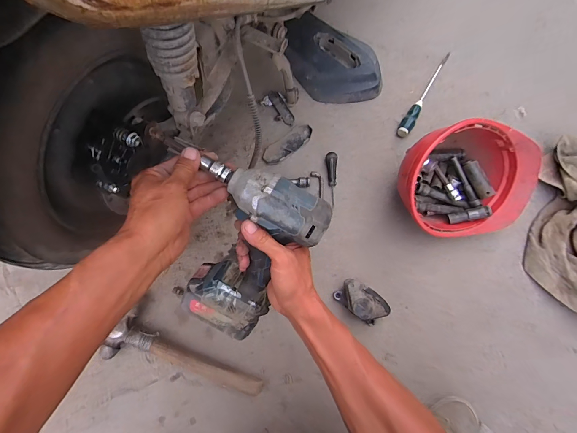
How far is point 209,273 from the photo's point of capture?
446 mm

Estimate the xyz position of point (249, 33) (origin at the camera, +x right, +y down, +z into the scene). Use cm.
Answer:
(-5.8, -27.1, 45.4)

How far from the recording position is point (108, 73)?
36.8 cm

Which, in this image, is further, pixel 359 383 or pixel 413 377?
pixel 413 377

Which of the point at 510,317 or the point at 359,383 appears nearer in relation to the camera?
the point at 359,383

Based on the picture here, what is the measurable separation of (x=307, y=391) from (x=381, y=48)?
0.815m

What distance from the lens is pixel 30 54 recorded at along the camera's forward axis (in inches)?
10.36

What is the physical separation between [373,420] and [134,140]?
1.321ft

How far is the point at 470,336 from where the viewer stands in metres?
0.627

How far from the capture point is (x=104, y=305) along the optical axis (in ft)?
0.876

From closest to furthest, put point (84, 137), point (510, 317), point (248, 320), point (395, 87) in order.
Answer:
point (84, 137) → point (248, 320) → point (510, 317) → point (395, 87)

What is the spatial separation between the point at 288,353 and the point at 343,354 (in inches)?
10.61

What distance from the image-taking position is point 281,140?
28.27 inches

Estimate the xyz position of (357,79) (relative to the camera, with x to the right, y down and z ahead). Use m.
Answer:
(0.163, -0.325, 0.727)

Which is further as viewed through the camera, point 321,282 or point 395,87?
point 395,87

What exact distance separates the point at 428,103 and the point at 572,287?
19.75 inches

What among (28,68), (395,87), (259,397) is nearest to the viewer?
(28,68)

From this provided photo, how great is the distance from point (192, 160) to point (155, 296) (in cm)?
38.5

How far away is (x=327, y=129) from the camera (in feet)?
2.378

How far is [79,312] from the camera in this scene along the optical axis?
0.830 ft

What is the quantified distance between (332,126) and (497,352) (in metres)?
0.593

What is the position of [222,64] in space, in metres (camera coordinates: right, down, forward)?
(-0.096, -0.221, 0.447)

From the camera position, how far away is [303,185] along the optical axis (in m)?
0.672
